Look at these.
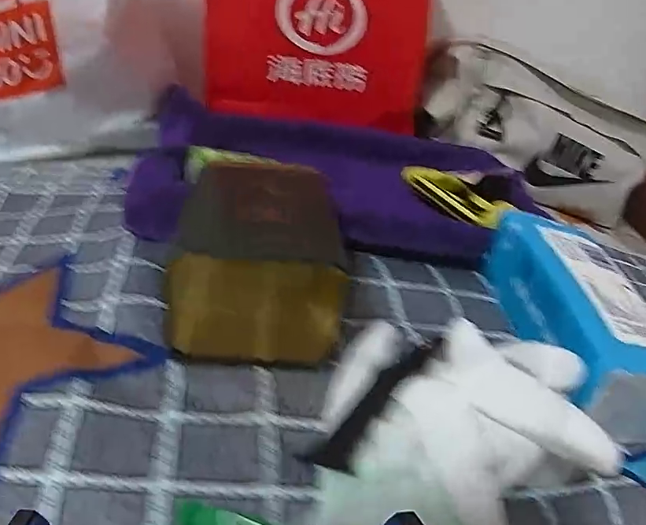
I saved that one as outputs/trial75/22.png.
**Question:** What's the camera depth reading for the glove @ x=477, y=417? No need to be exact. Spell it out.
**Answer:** One hundred seventy-eight millimetres.

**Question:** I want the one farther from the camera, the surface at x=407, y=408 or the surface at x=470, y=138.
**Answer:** The surface at x=470, y=138.

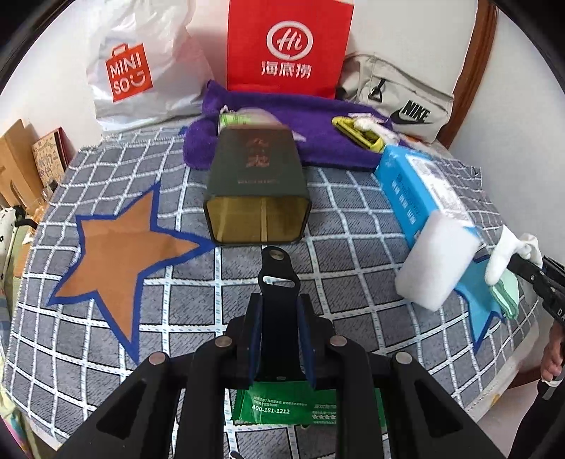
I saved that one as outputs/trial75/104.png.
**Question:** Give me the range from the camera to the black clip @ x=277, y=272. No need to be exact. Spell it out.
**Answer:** One hundred thirty-one millimetres.

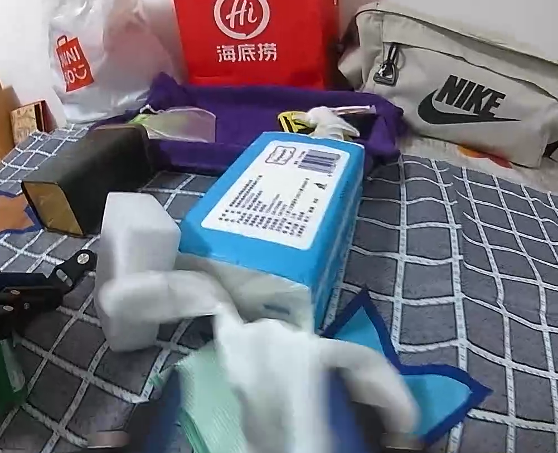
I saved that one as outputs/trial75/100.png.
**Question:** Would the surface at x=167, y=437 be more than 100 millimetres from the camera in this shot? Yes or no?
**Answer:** No.

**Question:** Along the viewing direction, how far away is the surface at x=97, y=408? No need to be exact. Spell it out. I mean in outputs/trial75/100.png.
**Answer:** One hundred fifty-seven millimetres.

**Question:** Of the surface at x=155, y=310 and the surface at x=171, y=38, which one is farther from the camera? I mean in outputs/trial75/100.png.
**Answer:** The surface at x=171, y=38.

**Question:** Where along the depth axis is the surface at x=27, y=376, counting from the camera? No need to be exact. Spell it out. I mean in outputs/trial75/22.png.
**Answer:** One hundred ninety millimetres.

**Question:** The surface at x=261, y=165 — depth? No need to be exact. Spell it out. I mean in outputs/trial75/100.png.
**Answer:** Two hundred forty millimetres.

